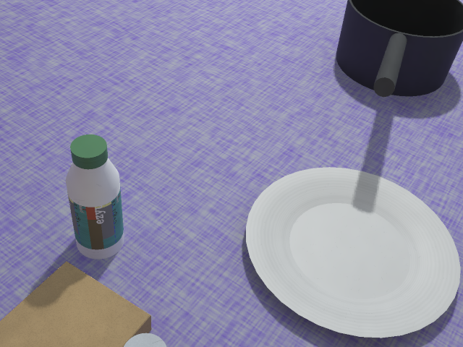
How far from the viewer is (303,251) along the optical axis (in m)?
0.560

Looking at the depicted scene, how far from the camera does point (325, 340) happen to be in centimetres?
49.5

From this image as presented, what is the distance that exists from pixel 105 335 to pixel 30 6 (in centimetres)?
61.4

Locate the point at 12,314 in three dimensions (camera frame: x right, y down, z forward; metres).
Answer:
(-0.181, 0.116, 0.460)

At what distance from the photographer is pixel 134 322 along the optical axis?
0.464 m

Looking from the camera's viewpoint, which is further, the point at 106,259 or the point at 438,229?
the point at 438,229

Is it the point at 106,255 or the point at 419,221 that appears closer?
the point at 106,255

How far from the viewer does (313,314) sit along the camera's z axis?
0.496 m

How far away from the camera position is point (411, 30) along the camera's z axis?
87.5 centimetres

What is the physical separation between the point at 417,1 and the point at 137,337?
693 millimetres

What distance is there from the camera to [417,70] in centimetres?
74.9

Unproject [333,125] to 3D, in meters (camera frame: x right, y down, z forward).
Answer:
(0.132, -0.062, 0.719)

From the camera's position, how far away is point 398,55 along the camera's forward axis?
0.648m

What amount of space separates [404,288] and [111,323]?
0.277 meters

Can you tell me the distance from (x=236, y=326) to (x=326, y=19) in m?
0.599

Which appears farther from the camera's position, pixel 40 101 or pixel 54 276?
pixel 40 101

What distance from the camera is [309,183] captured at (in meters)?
0.620
